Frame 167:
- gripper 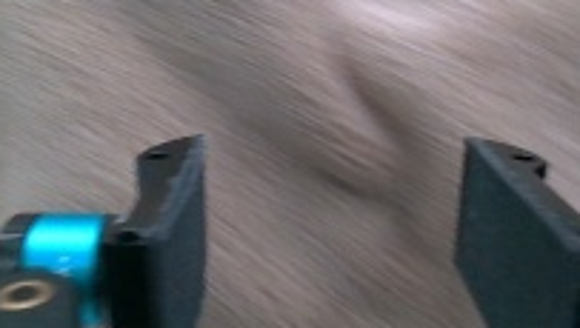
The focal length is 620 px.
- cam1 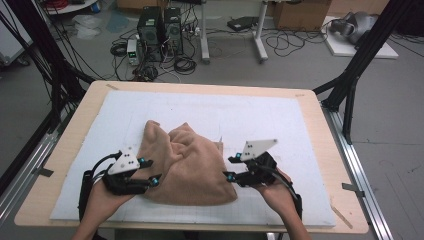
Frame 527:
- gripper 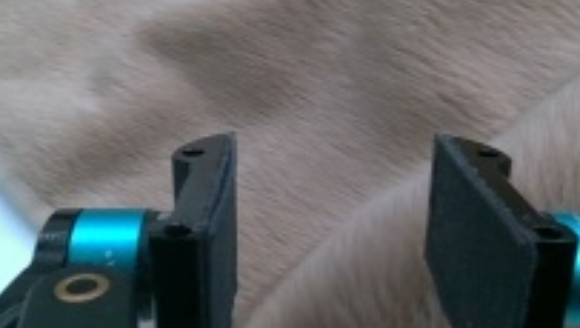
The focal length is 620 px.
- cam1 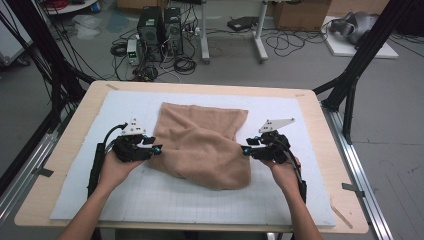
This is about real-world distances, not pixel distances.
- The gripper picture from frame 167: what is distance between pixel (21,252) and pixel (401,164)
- 0.115 m
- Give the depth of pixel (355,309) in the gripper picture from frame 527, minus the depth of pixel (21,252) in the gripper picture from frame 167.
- 0.046 m
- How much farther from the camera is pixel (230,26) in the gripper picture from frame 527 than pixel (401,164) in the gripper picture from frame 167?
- 0.038 m
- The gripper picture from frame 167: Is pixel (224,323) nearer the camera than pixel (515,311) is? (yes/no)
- no
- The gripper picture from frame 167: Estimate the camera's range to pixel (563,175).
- 0.173 m
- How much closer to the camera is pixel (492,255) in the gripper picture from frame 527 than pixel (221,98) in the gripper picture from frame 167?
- 0.099 m
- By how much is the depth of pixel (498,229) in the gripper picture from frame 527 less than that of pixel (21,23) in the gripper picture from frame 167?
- 0.110 m
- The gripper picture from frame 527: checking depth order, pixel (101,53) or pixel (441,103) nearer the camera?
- pixel (441,103)
